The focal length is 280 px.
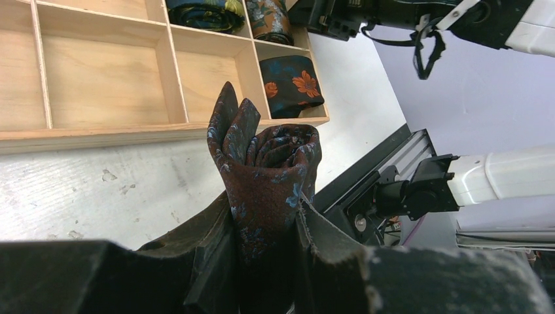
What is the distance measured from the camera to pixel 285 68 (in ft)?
1.23

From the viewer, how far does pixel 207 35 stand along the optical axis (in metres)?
0.33

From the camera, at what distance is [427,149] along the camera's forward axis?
0.73 m

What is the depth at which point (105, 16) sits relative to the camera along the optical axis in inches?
10.26

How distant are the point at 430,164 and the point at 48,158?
1.613 feet

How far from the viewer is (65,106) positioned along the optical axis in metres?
0.27

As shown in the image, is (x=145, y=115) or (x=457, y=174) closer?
(x=145, y=115)

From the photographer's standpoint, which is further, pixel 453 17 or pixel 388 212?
pixel 388 212

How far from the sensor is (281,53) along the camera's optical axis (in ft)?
1.29

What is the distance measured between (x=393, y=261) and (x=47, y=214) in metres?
0.30

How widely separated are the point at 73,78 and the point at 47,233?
14.8 cm

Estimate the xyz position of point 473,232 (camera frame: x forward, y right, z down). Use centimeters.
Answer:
(72.5, 51.1, 18.6)

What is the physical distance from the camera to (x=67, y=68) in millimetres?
274

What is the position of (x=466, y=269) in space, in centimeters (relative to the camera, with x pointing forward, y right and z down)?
(3.1, 2.1, 1.2)

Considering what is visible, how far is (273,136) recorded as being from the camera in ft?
0.43

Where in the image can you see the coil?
(271, 163)

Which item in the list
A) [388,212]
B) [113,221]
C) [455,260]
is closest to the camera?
[455,260]

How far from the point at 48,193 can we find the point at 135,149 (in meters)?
0.08
